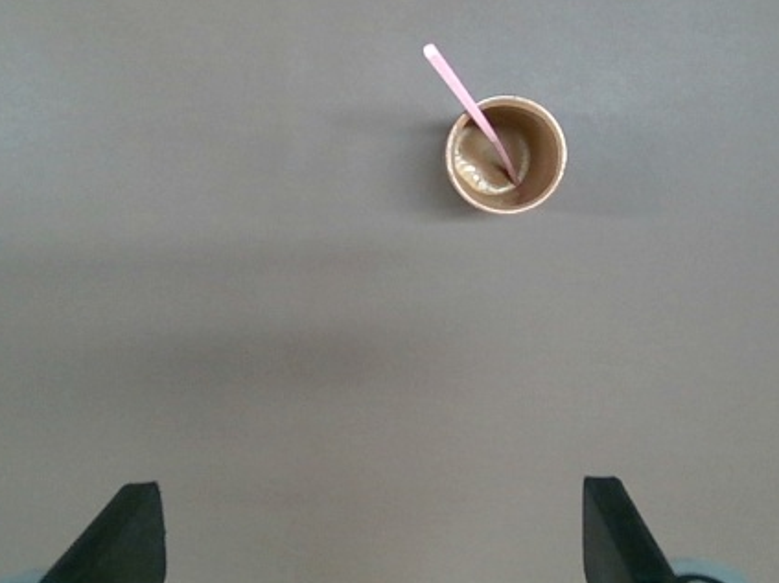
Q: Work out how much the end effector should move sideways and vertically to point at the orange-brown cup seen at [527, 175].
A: 101 millimetres right; 58 millimetres up
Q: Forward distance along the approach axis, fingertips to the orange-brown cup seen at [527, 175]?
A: 421 millimetres
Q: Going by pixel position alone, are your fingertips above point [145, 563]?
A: yes
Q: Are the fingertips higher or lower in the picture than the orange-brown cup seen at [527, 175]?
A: lower
